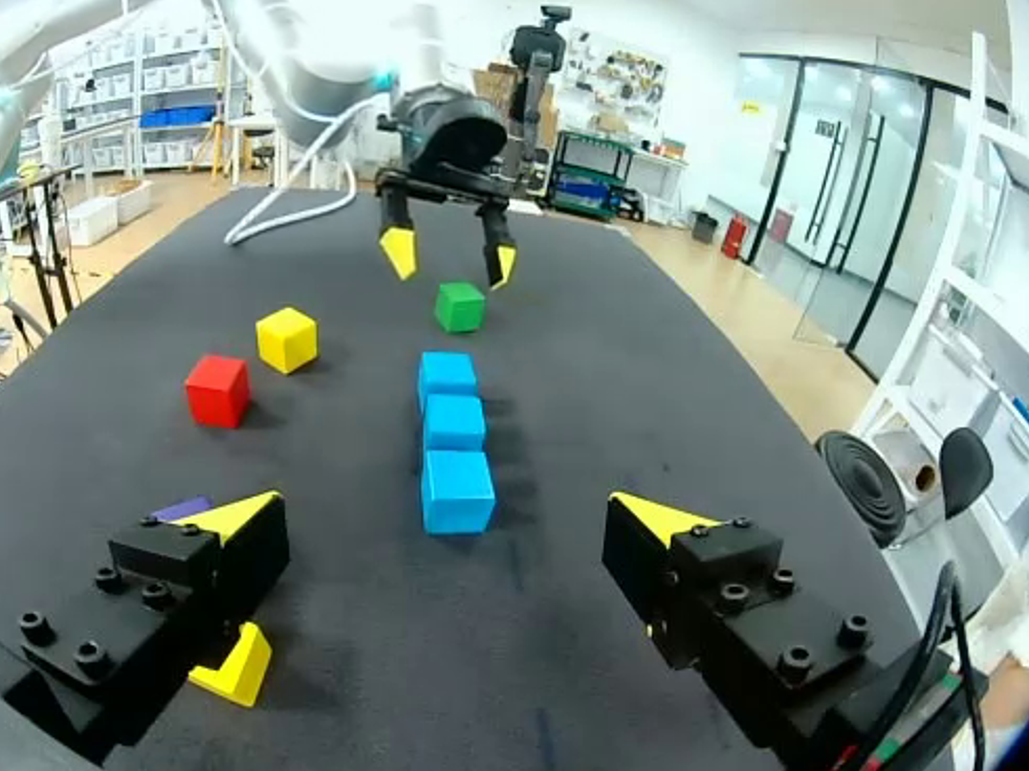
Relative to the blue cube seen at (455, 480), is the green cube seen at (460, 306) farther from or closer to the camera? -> Farther.
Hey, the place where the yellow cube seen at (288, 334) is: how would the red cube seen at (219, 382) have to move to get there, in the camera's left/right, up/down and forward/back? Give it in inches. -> Right 0.9 inches, up 1.1 inches, forward 2.0 inches.
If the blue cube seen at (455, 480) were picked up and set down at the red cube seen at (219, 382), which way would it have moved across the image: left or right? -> Left.
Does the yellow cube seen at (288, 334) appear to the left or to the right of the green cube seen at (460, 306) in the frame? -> Left.
